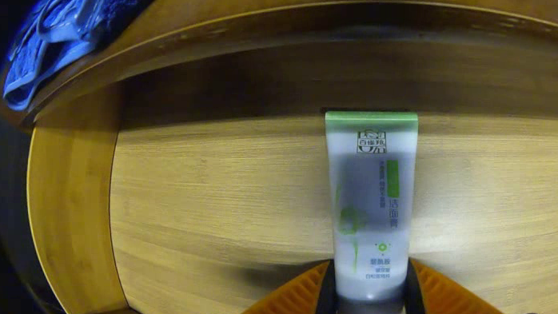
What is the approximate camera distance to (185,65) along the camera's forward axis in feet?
0.70

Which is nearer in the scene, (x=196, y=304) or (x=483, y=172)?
(x=483, y=172)

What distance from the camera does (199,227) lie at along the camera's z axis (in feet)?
0.58

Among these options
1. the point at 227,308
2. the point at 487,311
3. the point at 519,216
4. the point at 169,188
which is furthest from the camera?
the point at 169,188

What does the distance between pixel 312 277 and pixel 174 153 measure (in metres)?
0.14

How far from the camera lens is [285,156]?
0.17 m

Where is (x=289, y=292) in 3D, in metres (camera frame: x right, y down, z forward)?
(0.000, 0.073, 0.111)

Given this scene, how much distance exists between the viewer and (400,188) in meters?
0.10

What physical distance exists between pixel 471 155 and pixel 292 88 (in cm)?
12.7

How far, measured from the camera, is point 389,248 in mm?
107

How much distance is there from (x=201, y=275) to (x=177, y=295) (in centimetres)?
4.3

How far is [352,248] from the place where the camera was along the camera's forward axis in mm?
113

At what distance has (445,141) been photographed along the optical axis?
0.13 meters

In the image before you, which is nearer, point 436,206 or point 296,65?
point 436,206

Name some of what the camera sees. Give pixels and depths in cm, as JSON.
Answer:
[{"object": "open wooden drawer", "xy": [174, 208], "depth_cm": 18.7}]

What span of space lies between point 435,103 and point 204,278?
213 millimetres

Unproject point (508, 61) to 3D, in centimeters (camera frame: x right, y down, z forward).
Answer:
(15.8, -8.7, 12.4)

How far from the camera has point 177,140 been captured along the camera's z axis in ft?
0.65
